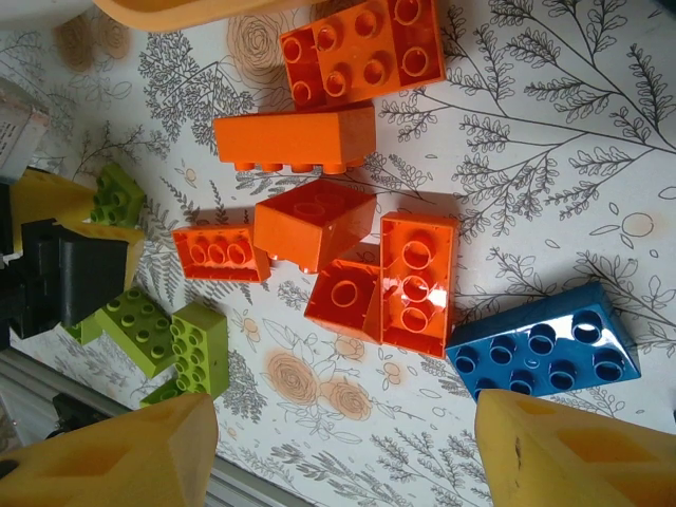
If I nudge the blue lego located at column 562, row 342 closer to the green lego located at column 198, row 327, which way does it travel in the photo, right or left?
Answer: left
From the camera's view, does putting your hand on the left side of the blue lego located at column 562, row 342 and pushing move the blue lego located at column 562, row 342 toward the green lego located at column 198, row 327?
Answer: no
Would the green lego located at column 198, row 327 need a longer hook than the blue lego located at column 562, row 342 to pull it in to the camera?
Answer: yes
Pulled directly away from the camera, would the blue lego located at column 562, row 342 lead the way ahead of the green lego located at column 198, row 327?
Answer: no
